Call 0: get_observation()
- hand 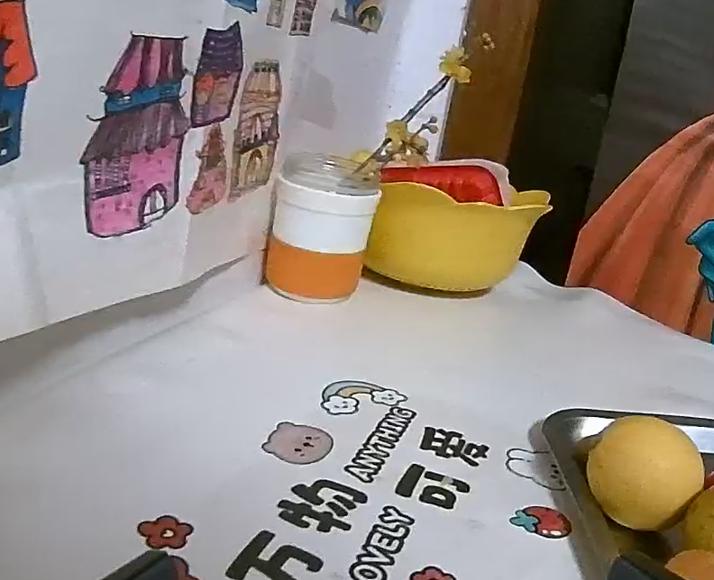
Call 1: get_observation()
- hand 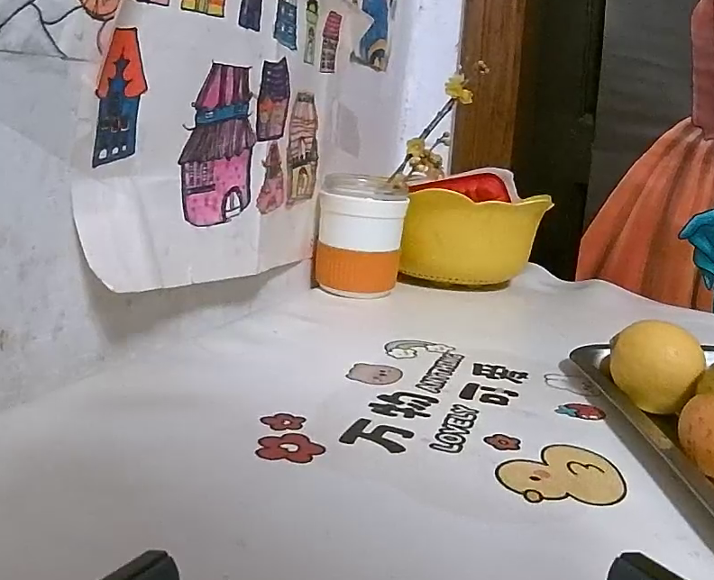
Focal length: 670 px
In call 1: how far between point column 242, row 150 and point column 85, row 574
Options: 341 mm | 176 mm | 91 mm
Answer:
341 mm
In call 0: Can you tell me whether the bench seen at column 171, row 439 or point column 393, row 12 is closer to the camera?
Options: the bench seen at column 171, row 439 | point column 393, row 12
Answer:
the bench seen at column 171, row 439
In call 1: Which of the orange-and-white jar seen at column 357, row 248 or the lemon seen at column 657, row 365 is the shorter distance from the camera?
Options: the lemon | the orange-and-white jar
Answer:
the lemon
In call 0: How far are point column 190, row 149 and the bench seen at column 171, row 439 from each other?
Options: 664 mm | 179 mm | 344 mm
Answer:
179 mm
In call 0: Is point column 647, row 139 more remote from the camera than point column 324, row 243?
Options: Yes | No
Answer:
Yes
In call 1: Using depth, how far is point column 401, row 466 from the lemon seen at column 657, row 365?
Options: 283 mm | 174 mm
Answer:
174 mm
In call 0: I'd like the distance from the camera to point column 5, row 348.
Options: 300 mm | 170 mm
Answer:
300 mm
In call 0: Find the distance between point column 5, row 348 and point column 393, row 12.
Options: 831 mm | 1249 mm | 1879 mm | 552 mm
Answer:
552 mm
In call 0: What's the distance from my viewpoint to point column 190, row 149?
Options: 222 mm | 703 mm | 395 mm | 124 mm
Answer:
395 mm
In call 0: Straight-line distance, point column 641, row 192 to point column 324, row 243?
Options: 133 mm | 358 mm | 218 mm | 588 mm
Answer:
588 mm
